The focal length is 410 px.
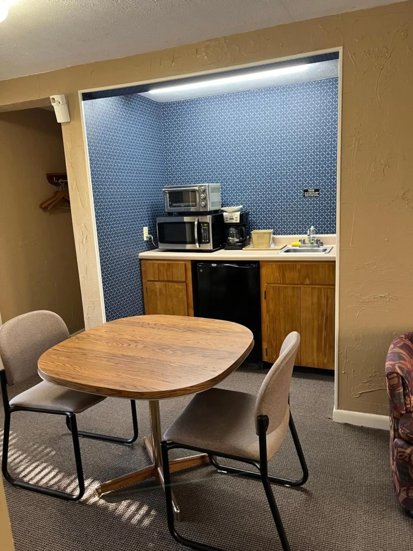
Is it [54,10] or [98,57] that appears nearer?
[54,10]

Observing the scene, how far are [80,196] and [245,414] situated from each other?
2049 millimetres

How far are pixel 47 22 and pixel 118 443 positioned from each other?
2318 mm

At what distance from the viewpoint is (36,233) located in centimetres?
380

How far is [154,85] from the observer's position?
2697 mm

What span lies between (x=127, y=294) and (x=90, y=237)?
61 centimetres

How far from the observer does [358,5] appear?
2078 mm

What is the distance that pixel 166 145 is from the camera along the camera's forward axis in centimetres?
407

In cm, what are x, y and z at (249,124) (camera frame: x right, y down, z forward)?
(39, -136, 369)

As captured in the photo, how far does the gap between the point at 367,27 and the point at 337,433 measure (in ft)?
7.30

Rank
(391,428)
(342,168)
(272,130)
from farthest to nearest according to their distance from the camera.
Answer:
1. (272,130)
2. (342,168)
3. (391,428)

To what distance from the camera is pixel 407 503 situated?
1.76 meters

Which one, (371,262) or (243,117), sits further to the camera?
(243,117)

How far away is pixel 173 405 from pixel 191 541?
117 centimetres

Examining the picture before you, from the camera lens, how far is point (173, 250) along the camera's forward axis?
364cm

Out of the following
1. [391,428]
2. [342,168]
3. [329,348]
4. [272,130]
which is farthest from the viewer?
[272,130]

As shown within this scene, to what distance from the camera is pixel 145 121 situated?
12.3 ft

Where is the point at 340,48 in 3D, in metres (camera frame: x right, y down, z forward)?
(0.71, -1.20, 2.19)

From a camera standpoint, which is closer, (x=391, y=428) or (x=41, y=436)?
(x=391, y=428)

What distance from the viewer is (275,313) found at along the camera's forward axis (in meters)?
3.20

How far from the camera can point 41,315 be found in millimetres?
2348

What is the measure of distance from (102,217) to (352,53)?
1.98 meters

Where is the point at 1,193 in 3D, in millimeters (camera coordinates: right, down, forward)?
(-1714, -686, 3439)
